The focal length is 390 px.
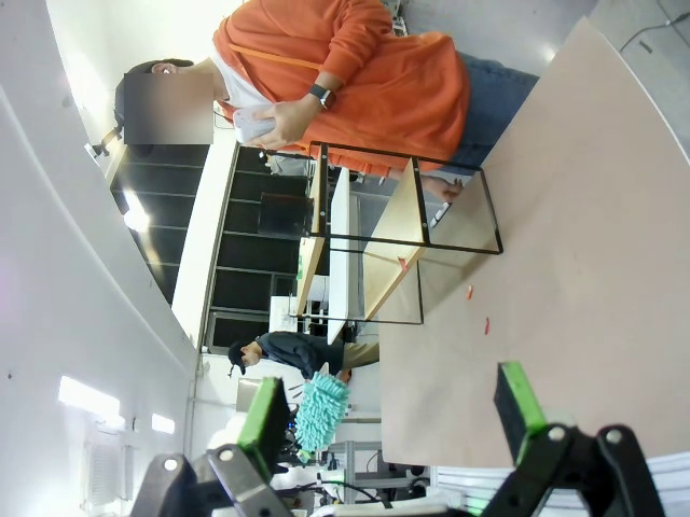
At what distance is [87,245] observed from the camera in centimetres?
218.7

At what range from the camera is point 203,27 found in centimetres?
401.6

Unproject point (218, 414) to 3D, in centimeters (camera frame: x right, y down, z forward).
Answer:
(-189.8, 221.2, 529.1)

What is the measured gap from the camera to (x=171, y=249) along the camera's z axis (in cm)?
568.7

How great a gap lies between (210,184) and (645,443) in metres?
6.462

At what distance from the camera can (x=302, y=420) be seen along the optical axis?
3.002ft

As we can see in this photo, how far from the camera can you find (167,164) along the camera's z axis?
6079 mm

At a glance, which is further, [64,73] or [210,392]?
[210,392]

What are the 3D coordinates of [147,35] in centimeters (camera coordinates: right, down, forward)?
(-254.5, -296.6, 388.8)

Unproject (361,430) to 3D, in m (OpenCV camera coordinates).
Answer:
(0.142, 1.443, 3.198)

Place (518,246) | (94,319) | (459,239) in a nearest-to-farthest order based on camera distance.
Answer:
(518,246) → (459,239) → (94,319)

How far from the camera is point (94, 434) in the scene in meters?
2.249

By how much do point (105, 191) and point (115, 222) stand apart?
33.1 cm

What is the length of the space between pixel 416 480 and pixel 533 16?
2.865 meters

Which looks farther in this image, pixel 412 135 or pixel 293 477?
pixel 293 477

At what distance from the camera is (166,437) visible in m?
4.004

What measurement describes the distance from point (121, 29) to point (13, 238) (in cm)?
387.9

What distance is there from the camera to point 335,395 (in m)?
0.831

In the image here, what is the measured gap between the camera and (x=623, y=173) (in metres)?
0.388

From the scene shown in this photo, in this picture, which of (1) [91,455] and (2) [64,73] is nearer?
(2) [64,73]

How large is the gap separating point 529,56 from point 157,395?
178.99 inches

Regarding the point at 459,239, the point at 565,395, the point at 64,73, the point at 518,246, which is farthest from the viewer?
the point at 64,73

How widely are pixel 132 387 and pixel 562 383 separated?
357.8 centimetres
